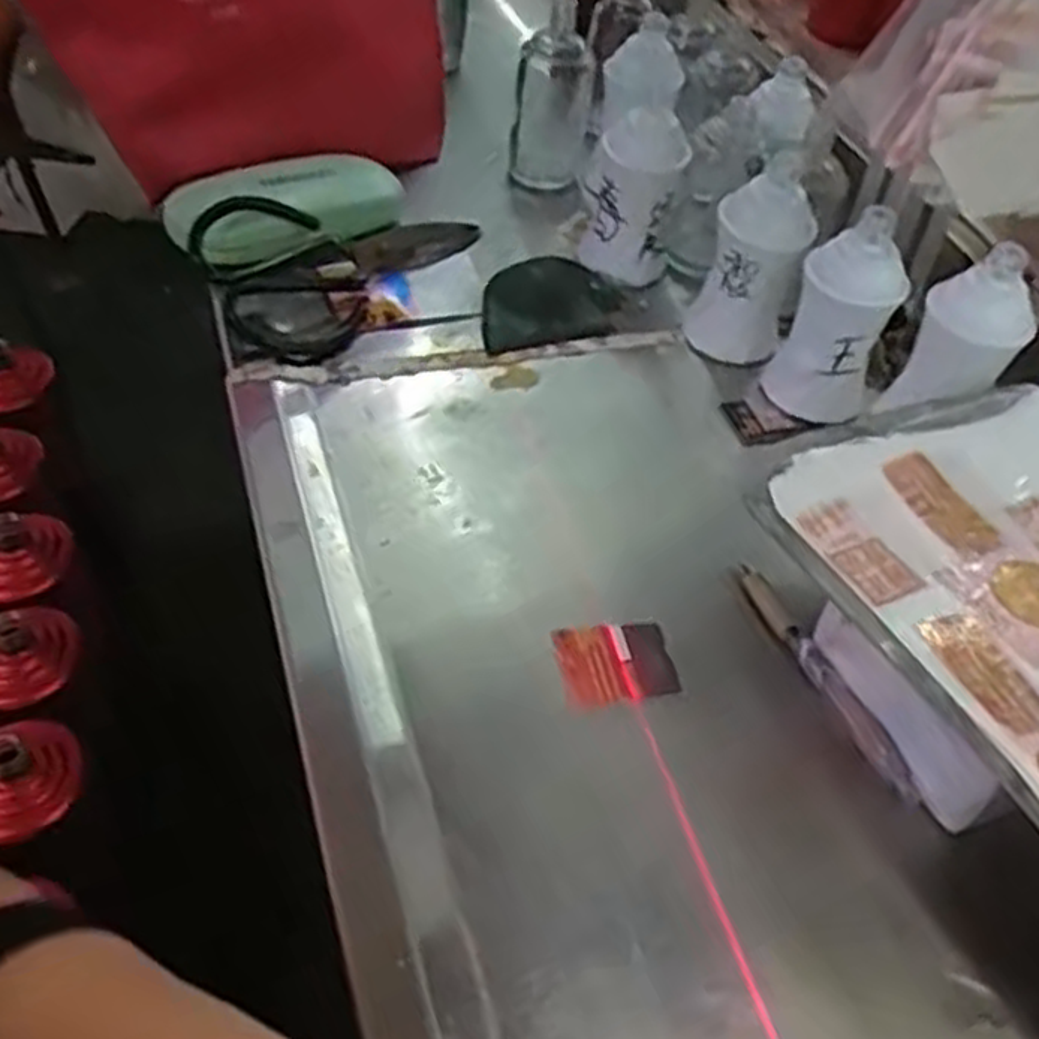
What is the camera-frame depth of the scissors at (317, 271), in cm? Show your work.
Edge pixels: (199, 215), (469, 248)
Actual size parallel to the image plane ≈ 16.5 cm
Apparent size = √((469 − 199)² + (248 − 215)²) = 272 px
Focal length ≈ 1040 px
Depth = focal length × actual size / apparent size = 1040 × 16.5 / 272 = 63.1 cm
